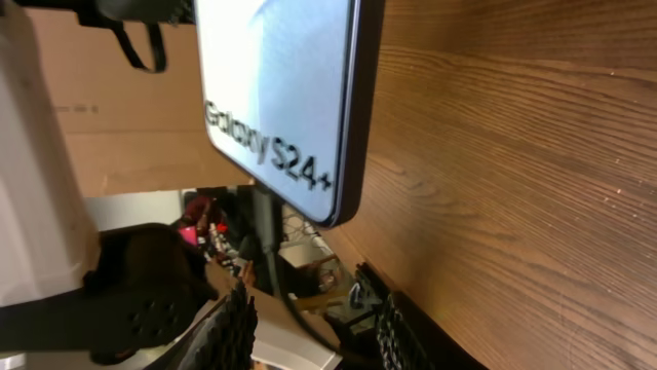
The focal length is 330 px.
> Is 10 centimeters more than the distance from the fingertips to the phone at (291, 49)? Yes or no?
Yes.
